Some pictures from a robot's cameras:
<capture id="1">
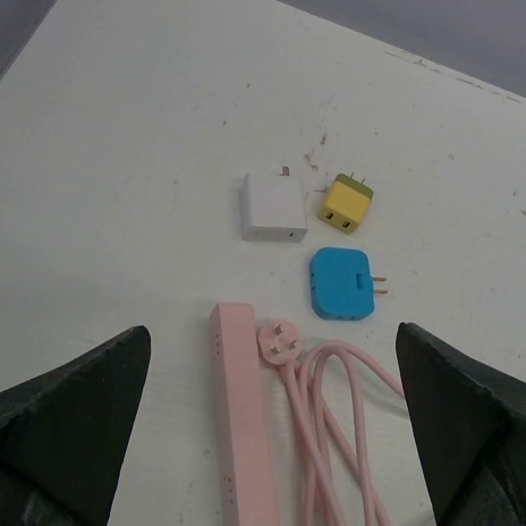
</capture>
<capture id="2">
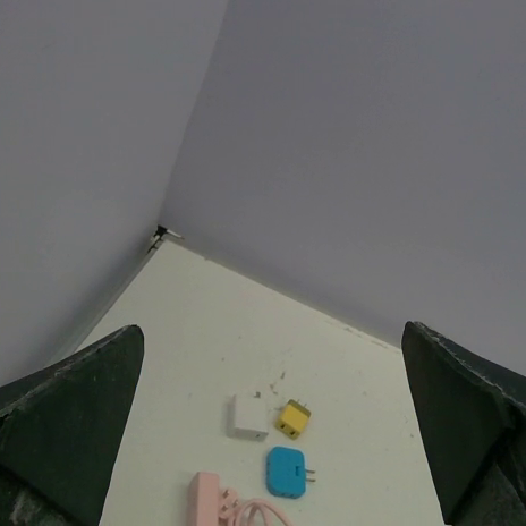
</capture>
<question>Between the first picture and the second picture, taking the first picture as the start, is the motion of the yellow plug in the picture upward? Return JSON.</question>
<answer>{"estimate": "no"}</answer>
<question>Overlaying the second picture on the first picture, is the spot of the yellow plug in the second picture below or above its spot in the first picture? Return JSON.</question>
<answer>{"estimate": "below"}</answer>
